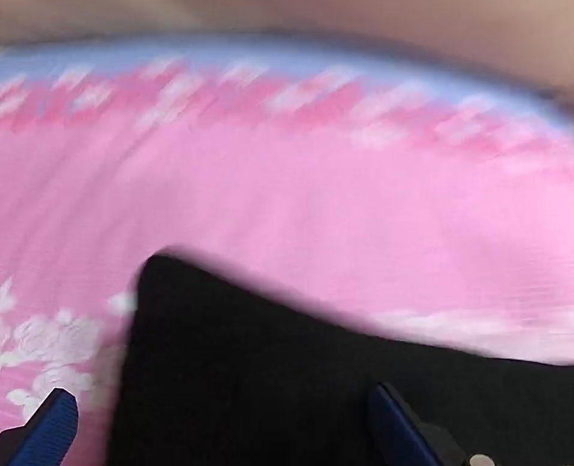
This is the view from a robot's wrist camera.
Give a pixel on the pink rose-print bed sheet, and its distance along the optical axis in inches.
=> (280, 204), 9.0 inches
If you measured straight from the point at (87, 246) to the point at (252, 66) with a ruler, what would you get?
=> It's about 10.7 inches.
